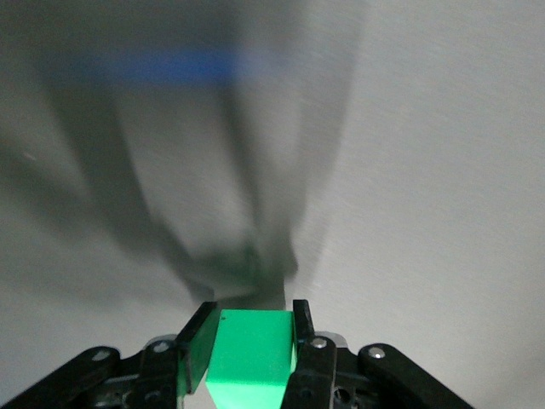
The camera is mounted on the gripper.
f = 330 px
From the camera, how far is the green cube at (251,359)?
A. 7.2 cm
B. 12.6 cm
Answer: B
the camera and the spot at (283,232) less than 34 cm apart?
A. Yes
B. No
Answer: A
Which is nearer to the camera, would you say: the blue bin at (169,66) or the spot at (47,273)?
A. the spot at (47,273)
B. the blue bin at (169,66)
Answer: B
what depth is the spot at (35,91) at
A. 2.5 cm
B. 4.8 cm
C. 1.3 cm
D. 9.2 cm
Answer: D
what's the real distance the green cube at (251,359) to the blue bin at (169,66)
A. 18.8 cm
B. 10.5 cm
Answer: B
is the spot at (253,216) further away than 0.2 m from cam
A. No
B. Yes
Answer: A
